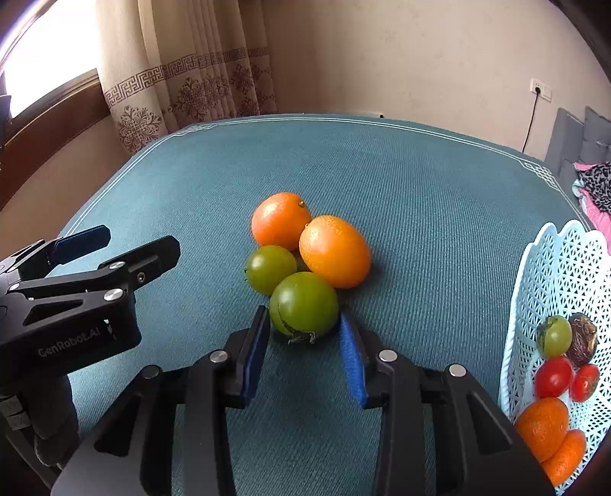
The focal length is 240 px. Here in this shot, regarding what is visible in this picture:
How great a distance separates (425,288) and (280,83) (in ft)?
4.412

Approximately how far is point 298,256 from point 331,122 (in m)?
0.273

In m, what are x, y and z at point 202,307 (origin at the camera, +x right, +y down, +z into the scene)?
(-0.065, 0.036, 0.140)

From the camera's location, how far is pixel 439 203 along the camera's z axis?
0.181 m

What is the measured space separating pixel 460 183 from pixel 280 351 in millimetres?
231

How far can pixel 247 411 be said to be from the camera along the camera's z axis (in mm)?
98

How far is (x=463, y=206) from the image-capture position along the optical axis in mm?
176

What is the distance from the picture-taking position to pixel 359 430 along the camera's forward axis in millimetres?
87

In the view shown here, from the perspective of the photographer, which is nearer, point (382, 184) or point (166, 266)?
point (166, 266)

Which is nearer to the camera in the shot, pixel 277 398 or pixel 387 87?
pixel 277 398

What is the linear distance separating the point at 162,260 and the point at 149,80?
1.839 feet

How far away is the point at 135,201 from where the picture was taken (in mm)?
235

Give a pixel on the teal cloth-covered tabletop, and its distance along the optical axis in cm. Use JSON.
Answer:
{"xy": [420, 183], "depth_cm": 20.1}

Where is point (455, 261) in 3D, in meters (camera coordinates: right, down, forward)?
(0.108, 0.007, 0.141)

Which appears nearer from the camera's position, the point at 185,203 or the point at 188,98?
the point at 185,203

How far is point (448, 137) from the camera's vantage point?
0.916 feet

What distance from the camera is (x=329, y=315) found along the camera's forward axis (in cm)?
10.7

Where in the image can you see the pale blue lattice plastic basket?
(565,267)

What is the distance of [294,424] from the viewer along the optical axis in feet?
0.304
